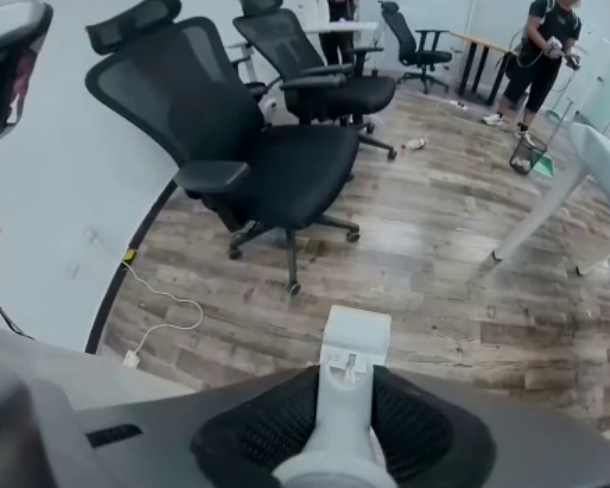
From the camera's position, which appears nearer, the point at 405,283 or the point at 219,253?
the point at 405,283

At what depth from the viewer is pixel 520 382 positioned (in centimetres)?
48.5

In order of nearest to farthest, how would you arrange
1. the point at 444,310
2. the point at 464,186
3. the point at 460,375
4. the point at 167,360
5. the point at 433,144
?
the point at 460,375, the point at 444,310, the point at 167,360, the point at 464,186, the point at 433,144

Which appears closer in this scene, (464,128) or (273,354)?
(273,354)

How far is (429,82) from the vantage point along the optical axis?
2.022 metres

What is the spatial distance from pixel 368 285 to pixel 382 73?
303.3cm

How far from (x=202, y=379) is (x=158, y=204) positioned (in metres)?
1.245

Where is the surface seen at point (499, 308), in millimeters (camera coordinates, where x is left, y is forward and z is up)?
(-878, 677, -286)

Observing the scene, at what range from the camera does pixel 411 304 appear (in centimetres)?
79.6

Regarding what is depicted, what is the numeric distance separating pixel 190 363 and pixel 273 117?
2104 millimetres

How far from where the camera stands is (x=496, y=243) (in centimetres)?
84.3

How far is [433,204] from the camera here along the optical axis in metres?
1.049

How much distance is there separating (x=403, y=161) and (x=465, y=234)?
2.183 ft

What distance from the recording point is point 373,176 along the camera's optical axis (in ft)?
4.067

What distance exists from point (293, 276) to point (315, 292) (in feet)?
0.403

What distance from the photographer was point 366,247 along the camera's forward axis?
985 mm

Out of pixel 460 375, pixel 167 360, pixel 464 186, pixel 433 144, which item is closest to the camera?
pixel 460 375

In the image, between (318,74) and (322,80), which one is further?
(318,74)

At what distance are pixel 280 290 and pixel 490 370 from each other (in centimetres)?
100.0

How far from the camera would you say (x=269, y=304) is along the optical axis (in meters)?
0.932

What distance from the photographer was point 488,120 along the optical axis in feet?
4.790

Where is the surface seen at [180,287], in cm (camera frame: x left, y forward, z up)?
(68.0, 107.9, -22.1)

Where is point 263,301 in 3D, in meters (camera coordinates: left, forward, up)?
(0.192, 0.945, -0.259)
